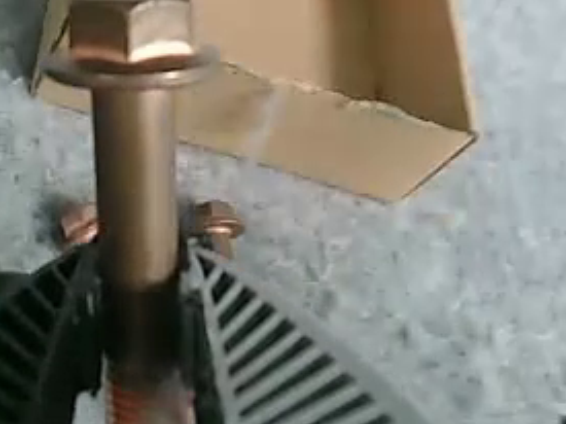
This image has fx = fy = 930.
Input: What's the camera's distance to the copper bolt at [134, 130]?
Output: Measured from the camera, the copper bolt at [134, 130] is 4.3 inches away.
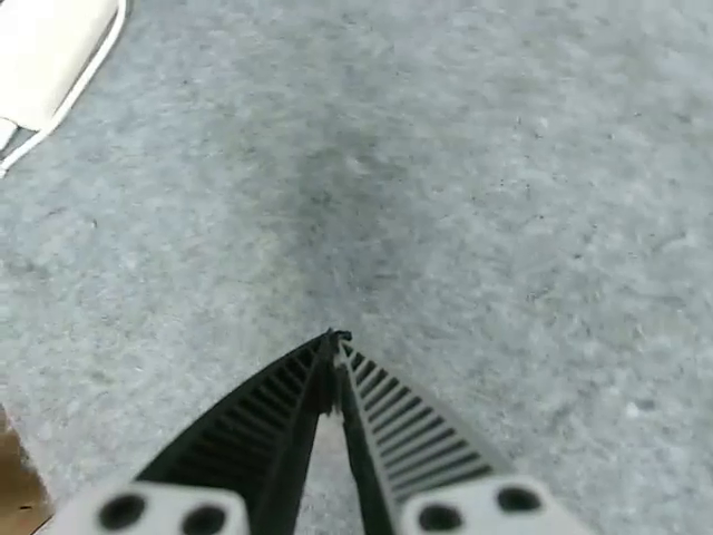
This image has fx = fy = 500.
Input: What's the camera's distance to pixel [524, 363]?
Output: Measured from the camera, pixel [524, 363] is 7.7 inches away.
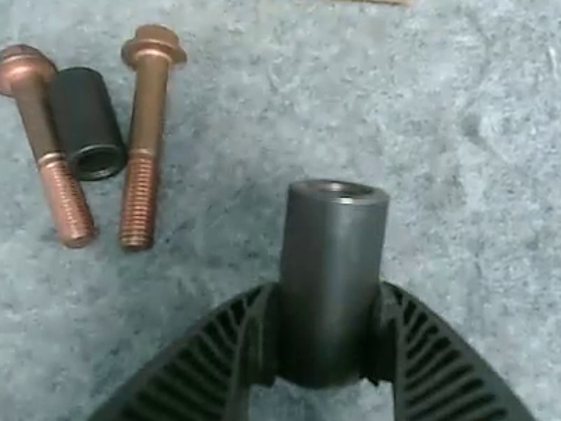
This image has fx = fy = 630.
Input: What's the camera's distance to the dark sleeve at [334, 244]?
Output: Measured from the camera, the dark sleeve at [334, 244] is 4.4 inches away.
